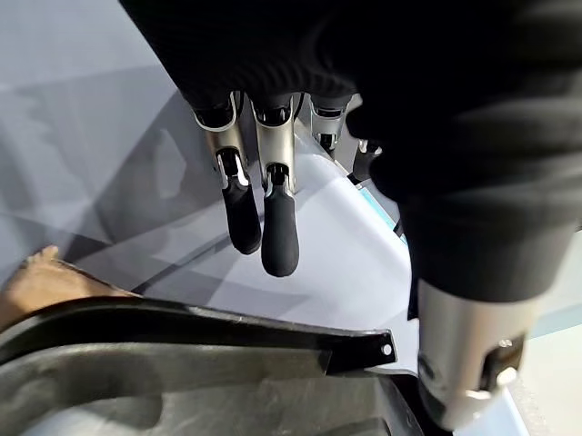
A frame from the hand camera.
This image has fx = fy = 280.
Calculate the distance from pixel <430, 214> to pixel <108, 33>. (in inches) ~7.4 inches
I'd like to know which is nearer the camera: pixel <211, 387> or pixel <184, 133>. Pixel <211, 387>
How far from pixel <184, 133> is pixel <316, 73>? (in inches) ~4.9 inches
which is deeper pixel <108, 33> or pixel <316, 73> Pixel <108, 33>
